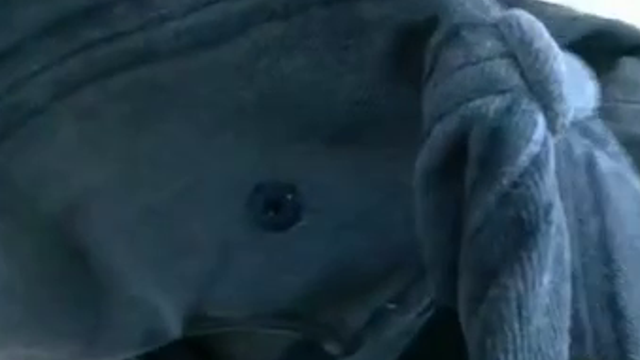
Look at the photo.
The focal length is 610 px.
If I drew a straight line from the spot at (184, 281) to the spot at (19, 321), how long would it be (cm)? Leave out the unit.
4.1
I'm trying to figure out how much farther back the spot at (306, 125) is than the spot at (561, 330). Any idea (cm)? Leave out the unit.
6.0
Please tell me the depth of the spot at (19, 321) as seen from the camera. I need it in cm. Leave out the unit.
15.7
Which is nearer to the camera, would you say: the spot at (455, 0) or the spot at (106, 253)?
spot at (455, 0)
The spot at (184, 281) is how far from the camera (cm)? Leave out the unit.
15.0
Quick one: depth of the spot at (595, 291) (cm)? Leave out the unit.
8.6
